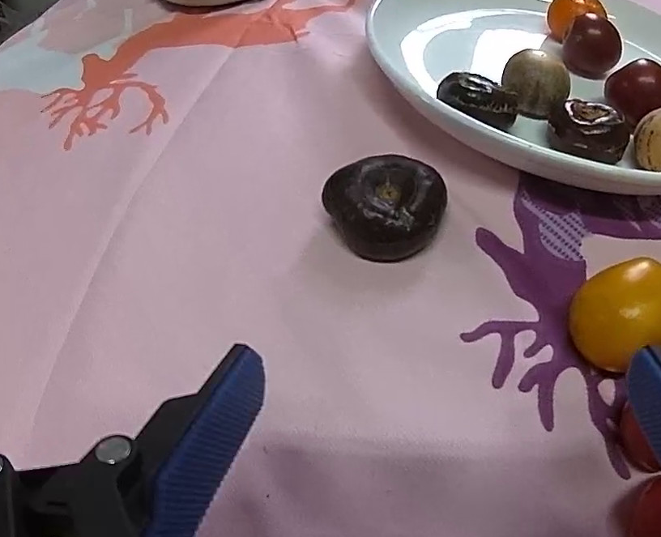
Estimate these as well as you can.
the spot at (608, 434) depth estimate (inches): 5.7
dist the spot at (89, 243) to the spot at (554, 49) (inches): 12.1
real distance the spot at (307, 372) to the spot at (413, 196) (inches): 3.1
distance between the spot at (597, 66) and the spot at (608, 434) (inches): 9.0
